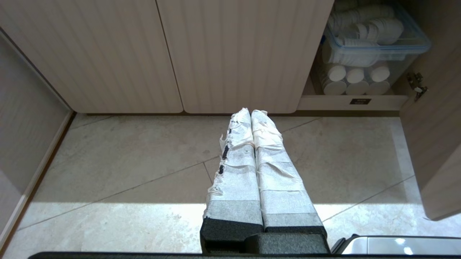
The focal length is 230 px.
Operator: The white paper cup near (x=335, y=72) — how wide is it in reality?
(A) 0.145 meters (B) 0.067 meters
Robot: B
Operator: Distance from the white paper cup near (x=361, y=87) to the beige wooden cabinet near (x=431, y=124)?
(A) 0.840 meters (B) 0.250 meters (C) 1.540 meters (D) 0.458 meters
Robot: B
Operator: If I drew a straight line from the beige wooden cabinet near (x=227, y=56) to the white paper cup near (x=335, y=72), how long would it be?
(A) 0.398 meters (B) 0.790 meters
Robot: A
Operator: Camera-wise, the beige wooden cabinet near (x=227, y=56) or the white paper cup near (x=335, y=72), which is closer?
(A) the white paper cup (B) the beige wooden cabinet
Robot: B
